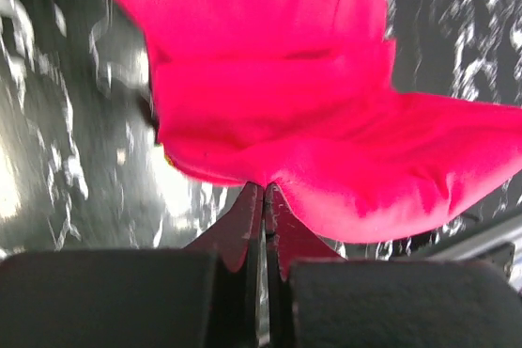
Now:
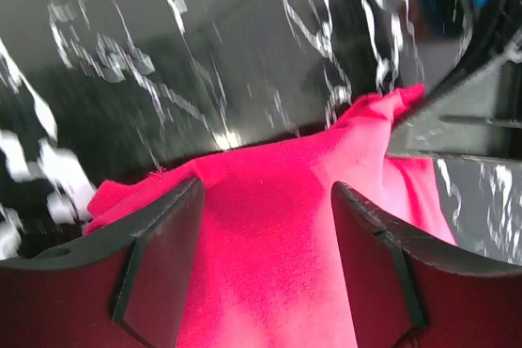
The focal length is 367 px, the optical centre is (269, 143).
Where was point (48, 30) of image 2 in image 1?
out of view
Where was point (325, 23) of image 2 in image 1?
out of view
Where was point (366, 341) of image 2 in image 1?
on the gripper
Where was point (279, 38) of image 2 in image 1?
out of view
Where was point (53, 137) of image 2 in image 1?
out of view
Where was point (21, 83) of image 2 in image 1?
out of view
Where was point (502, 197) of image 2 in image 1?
out of view
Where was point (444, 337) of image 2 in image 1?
on the gripper
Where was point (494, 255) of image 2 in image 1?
out of view
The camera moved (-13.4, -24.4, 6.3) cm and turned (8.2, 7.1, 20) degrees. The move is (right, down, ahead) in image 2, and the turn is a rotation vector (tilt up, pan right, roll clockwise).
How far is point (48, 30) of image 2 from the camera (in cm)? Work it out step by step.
Same point in image 1: out of view, so can't triangulate
Estimated depth ≈ 13.0 cm
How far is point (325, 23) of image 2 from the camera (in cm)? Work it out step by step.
Same point in image 1: out of view, so can't triangulate
Estimated depth ≈ 21.1 cm
